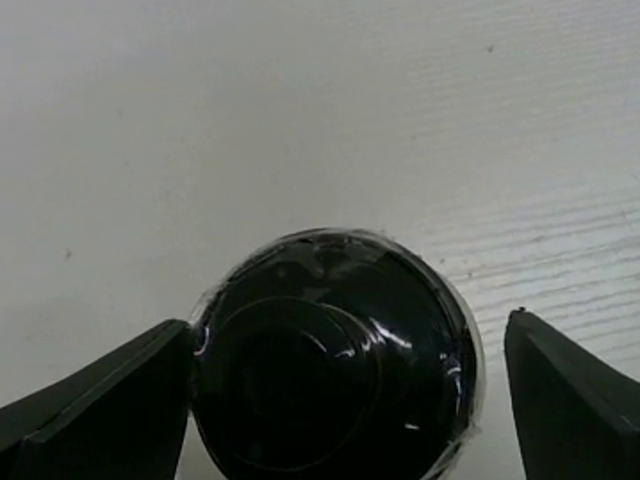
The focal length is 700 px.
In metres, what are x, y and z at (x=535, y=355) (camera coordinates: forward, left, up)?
(0.118, -0.037, -0.020)

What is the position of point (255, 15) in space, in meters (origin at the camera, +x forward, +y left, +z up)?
(0.275, 0.025, 0.087)

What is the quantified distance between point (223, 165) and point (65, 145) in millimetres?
64

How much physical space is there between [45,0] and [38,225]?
94mm

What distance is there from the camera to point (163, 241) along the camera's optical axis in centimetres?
26.3

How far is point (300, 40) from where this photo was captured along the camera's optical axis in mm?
269

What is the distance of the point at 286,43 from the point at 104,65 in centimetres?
7.3

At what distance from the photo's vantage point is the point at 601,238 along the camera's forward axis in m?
0.236

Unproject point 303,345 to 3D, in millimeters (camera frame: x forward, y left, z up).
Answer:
(120, 3, -18)

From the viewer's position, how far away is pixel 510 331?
5.74 inches

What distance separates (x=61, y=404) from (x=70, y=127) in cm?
20.1

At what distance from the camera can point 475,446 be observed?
0.230m

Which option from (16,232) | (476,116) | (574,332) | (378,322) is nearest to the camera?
(378,322)

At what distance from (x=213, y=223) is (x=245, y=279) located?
0.418 ft

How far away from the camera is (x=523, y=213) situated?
9.53 inches

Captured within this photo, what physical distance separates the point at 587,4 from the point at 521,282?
0.352 ft

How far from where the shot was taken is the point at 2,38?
29.2 centimetres

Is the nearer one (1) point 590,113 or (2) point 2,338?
(1) point 590,113

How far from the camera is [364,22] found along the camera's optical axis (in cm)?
26.6

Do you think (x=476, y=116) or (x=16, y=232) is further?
(x=16, y=232)

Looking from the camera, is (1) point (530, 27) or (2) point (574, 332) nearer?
(2) point (574, 332)

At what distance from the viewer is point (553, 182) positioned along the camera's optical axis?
242 millimetres

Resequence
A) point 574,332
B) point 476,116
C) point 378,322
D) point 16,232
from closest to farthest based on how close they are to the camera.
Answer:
point 378,322 < point 574,332 < point 476,116 < point 16,232
